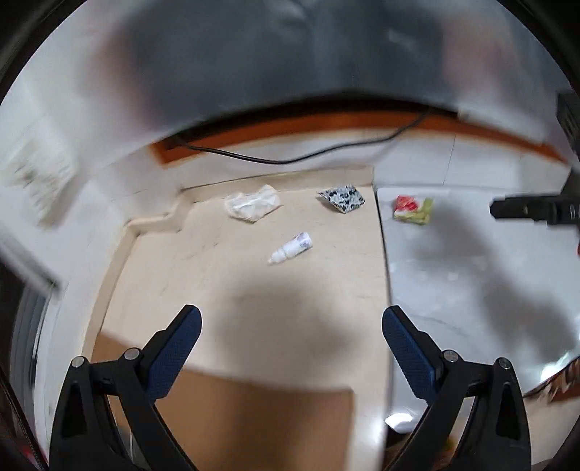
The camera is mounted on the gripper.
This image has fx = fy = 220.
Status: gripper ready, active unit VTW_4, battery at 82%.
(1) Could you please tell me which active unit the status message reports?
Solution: VTW_4
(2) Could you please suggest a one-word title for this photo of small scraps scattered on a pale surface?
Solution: Litter
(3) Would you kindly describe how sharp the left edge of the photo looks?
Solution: Blurry and out of focus
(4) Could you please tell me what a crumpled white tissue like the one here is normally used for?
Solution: Wiping or cleaning up
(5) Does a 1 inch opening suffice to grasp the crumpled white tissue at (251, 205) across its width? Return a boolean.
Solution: false
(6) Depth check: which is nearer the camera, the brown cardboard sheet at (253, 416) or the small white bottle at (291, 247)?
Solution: the brown cardboard sheet
